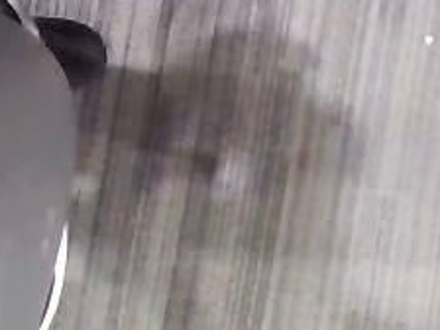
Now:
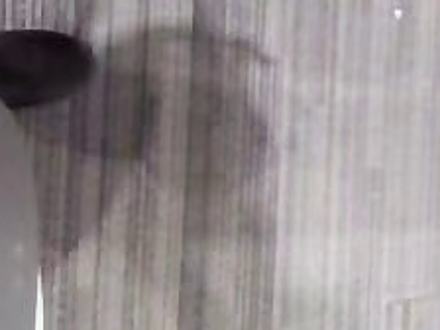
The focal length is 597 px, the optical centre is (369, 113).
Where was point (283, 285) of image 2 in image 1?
[276, 306]
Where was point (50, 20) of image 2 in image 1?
[73, 10]
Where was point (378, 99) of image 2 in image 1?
[397, 125]
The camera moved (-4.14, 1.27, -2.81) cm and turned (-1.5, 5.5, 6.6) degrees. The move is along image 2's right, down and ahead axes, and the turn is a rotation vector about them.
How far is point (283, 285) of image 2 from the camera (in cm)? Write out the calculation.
Match in image 1: (276, 306)
Lens distortion: small
Without the rotation = (276, 306) rotated by (1.5, -5.5, -6.6) degrees = (240, 305)
Shift in x = 240 - 283 = -43 px
Pixels from centre = 240 - 369 = -129 px
Depth = (focal length * move right - pixels from centre * move ahead) / shift = (597 * (-4.14) - (-129) * (-2.81)) / (-43) = (-2471.58 - 362.49) / (-43) = -2834.07 / (-43) = 65.9 cm
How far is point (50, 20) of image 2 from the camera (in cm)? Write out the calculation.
Match in image 1: (73, 10)
Lens distortion: small
Without the rotation = (73, 10) rotated by (1.5, -5.5, -6.6) degrees = (-15, 28)
Shift in x = -15 - 50 = -65 px
Pixels from centre = -15 - 369 = -384 px
Depth = (focal length * move right - pixels from centre * move ahead) / shift = (597 * (-4.14) - (-384) * (-2.81)) / (-65) = (-2471.58 - 1079.04) / (-65) = -3550.62 / (-65) = 54.6 cm
